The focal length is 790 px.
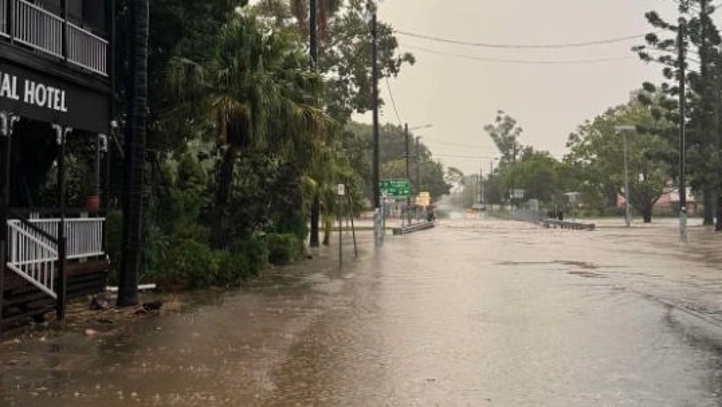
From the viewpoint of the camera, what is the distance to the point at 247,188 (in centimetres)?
1965

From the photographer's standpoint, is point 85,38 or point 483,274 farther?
point 483,274

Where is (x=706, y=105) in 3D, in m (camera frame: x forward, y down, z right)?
(49.93, -6.10, 21.52)

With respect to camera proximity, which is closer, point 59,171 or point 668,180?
point 59,171

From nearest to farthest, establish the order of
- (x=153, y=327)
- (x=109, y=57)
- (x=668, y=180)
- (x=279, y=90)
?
(x=153, y=327) → (x=109, y=57) → (x=279, y=90) → (x=668, y=180)

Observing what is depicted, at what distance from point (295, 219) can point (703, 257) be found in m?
12.7

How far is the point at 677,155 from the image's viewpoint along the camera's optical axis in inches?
2036

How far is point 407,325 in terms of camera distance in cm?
1093

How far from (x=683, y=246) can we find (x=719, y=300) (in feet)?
60.3

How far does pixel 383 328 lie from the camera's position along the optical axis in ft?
35.0

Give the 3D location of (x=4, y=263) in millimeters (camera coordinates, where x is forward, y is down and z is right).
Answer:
(9249, 713, -4206)

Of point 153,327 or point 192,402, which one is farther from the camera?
point 153,327

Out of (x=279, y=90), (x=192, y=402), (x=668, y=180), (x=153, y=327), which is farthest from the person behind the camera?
(x=668, y=180)

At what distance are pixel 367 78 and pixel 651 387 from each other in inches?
1366

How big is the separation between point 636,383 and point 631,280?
34.9 feet

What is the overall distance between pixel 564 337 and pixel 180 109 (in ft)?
34.1

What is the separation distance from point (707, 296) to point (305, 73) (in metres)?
10.7

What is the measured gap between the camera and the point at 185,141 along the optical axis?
732 inches

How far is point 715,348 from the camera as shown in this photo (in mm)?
9256

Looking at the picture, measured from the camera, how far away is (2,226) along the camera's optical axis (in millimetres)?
10050

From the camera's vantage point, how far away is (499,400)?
6723 mm

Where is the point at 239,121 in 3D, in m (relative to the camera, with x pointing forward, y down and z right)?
(17.20, -1.78, -2.64)

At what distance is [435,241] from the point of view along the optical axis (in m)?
36.4
